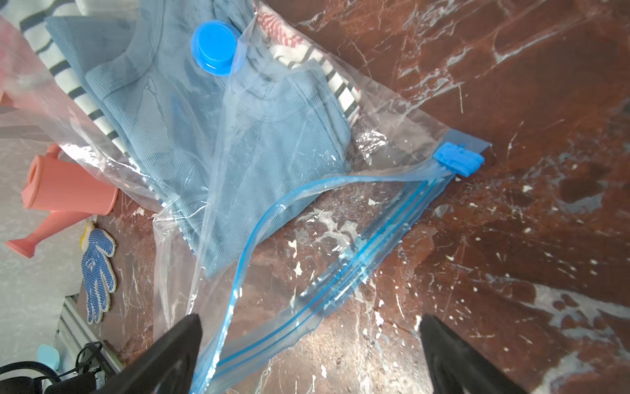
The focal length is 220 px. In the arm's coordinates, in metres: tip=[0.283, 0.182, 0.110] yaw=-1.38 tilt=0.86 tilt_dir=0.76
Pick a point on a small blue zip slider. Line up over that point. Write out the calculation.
Small blue zip slider: at (458, 159)
Going straight down, the gripper lands at: (375, 291)
Error right in the picture ≈ 0.066 m
Error up in the picture ≈ 0.088 m
Picture right, in the arm's axes = (cos(yaw), sin(yaw)) = (cos(-1.38), sin(-1.38)) = (0.190, -0.982)
Picture up, in the arm's axes = (-sin(yaw), cos(yaw)) = (0.982, 0.190)
Move = error right × picture right + error up × picture up = 0.066 × (0.190, -0.982) + 0.088 × (0.982, 0.190) = (0.099, -0.048) m
Goal = tip + move = (0.283, 0.182) + (0.099, -0.048) = (0.382, 0.134) m
Length of the move = √(0.099² + (-0.048)²) = 0.110 m
Lined up to begin with (within 0.02 m)? 0.110 ≥ 0.02, so no
